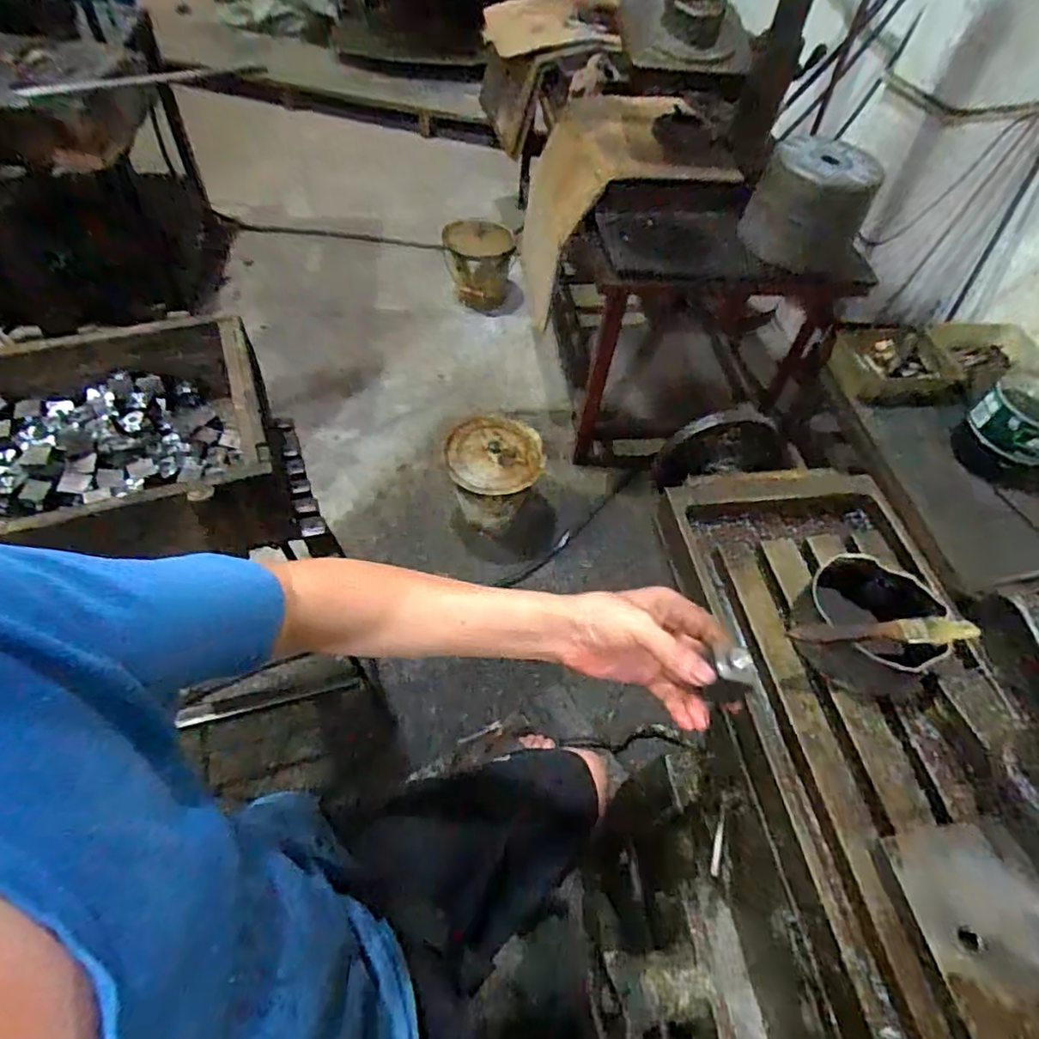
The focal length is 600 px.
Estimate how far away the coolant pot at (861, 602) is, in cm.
50.8
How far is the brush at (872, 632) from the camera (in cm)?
47.9
